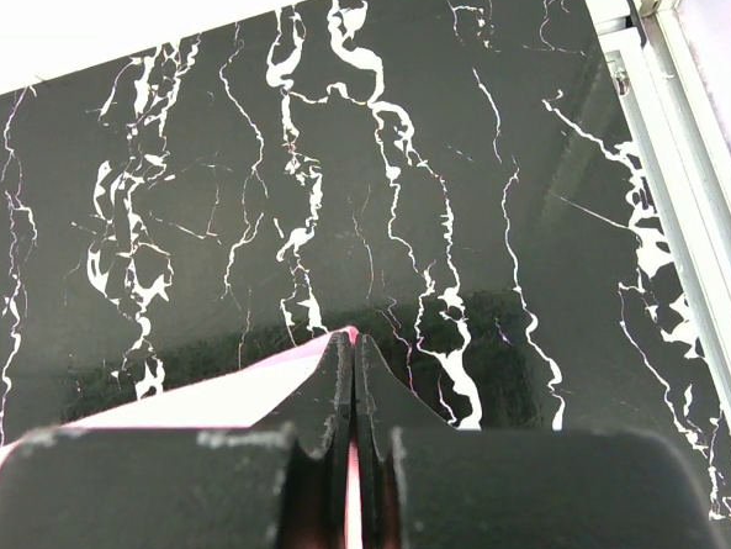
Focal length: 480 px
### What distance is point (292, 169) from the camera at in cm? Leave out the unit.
25.4

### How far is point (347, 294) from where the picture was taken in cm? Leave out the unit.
23.1

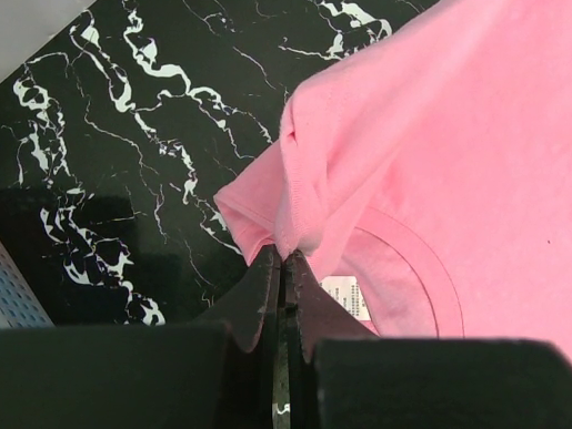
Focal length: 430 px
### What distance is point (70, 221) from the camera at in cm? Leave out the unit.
36.0

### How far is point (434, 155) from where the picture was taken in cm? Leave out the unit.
31.5

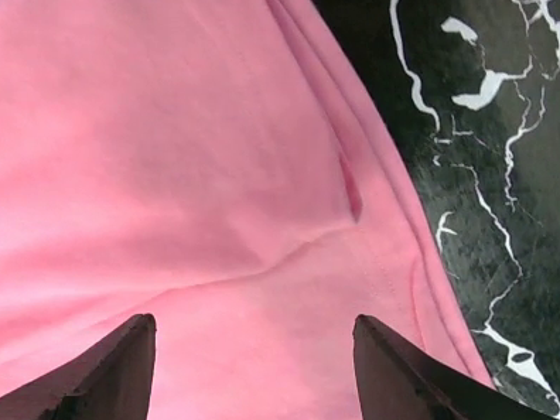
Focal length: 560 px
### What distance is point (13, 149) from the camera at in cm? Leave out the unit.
19.2

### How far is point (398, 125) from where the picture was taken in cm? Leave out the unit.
18.9

